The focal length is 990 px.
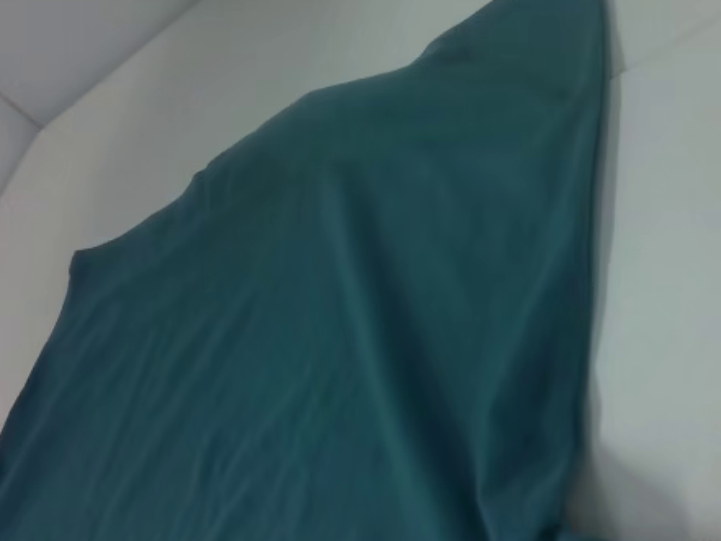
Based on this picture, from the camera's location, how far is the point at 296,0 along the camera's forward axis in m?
0.92

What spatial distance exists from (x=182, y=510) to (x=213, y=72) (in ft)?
1.83

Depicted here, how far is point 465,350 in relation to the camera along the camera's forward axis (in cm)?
42.0

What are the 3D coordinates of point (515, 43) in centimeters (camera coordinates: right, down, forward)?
(8.8, -12.8, 56.0)

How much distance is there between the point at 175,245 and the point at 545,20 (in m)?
0.33

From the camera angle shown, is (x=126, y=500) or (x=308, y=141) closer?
(x=126, y=500)

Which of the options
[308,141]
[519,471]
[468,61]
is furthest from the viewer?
[308,141]

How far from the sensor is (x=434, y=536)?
0.36 m

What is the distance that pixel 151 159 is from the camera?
0.94 meters

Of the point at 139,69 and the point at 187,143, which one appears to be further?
the point at 139,69

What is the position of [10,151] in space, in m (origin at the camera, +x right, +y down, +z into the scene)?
(-0.446, -0.152, 1.315)

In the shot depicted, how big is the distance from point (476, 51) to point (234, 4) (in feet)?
1.80

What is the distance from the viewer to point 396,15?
0.73 m

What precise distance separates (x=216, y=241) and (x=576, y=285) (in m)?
0.36

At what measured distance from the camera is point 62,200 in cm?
106.3

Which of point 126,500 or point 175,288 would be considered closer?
point 126,500

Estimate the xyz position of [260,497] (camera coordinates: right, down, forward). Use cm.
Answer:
(-4.6, 10.5, 46.1)

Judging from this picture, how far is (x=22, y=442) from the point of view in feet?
2.31

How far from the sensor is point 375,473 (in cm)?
41.1

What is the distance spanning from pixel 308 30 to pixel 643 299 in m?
0.54

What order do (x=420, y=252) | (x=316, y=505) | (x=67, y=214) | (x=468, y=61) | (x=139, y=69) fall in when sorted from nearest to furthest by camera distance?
(x=316, y=505), (x=420, y=252), (x=468, y=61), (x=67, y=214), (x=139, y=69)

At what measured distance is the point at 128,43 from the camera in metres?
1.24

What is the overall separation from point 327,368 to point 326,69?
0.34 m
